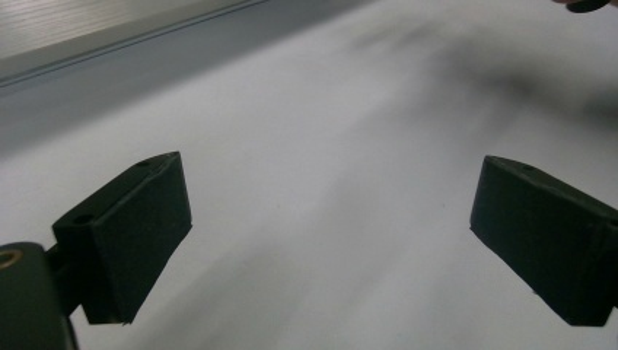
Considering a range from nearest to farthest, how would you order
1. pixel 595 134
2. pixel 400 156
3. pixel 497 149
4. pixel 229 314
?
pixel 229 314, pixel 400 156, pixel 497 149, pixel 595 134

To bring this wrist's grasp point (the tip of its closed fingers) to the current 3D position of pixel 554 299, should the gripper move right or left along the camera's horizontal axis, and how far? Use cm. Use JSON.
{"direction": "right", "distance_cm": 4.5}

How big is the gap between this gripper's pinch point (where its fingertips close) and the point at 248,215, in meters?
0.051

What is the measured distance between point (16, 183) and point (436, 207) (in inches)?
7.68

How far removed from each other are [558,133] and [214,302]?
0.254 m

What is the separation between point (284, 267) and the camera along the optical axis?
0.134m

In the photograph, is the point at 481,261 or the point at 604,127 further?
the point at 604,127

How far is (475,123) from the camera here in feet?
0.702

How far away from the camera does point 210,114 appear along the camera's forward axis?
6.84 inches

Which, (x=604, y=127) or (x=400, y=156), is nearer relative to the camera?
(x=400, y=156)

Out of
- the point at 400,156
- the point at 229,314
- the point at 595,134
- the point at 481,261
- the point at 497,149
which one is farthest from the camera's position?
the point at 595,134

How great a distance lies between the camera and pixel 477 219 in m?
0.092

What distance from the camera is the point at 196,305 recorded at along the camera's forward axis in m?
0.119

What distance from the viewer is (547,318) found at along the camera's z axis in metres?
0.143

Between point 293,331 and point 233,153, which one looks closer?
point 293,331

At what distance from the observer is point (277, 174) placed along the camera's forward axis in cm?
16.0

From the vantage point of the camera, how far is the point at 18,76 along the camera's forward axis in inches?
6.23

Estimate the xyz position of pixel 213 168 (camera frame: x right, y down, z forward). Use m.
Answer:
(-0.046, -0.003, 0.155)

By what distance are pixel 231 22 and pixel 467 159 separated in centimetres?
18.5

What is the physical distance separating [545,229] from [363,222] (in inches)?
3.41

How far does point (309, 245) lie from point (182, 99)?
0.108m

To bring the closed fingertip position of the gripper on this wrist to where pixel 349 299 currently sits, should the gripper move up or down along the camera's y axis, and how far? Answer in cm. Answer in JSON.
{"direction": "down", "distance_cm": 4.6}

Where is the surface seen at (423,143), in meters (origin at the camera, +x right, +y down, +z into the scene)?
(0.071, -0.019, 0.193)

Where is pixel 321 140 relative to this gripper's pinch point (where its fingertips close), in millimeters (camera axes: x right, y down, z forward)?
(-3, -26, 66)

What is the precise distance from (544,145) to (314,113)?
162 millimetres

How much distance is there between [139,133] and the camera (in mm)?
158

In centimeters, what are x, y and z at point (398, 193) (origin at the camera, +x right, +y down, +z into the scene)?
(4.8, 1.0, 16.8)
